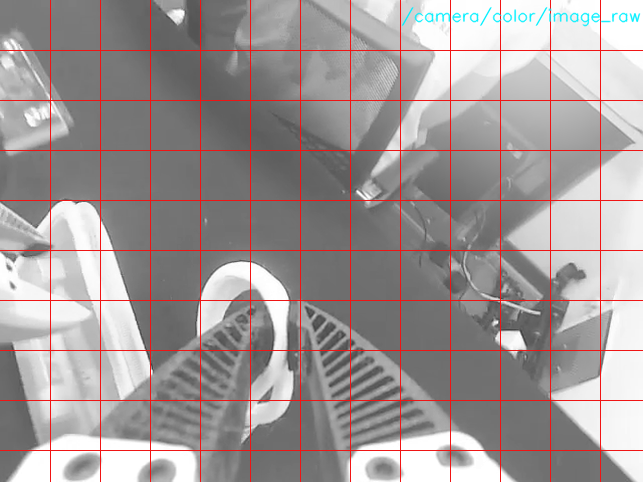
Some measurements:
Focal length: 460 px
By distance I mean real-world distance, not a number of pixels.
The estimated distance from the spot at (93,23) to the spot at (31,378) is 43.8 centimeters.
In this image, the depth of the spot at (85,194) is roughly 42.4 centimeters.
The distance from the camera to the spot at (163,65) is 56.3 centimeters.
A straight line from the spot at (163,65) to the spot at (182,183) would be 18.4 centimeters long.
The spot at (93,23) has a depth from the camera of 55.9 centimeters.
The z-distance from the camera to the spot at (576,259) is 157.6 centimeters.
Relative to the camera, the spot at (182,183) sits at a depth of 47.5 centimeters.
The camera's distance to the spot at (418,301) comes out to 51.2 centimeters.
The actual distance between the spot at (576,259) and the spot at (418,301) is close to 132.0 centimeters.
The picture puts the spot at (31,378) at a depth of 31.5 centimeters.
